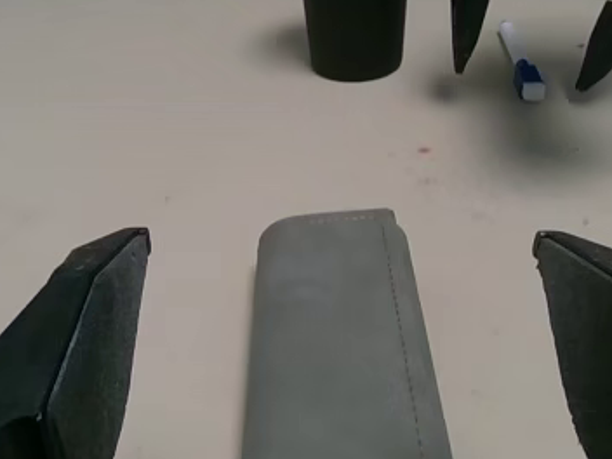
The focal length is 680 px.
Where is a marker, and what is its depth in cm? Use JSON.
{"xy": [525, 73], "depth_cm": 39.8}
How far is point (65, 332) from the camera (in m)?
0.086
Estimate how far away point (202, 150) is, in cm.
37.8
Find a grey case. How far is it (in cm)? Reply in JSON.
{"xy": [343, 439], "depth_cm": 18.6}
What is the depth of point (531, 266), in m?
0.275
